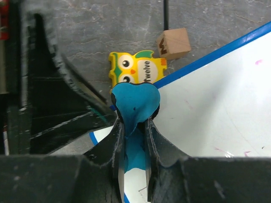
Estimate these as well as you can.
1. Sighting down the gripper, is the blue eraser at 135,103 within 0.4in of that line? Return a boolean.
False
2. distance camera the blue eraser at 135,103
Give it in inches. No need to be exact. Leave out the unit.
5
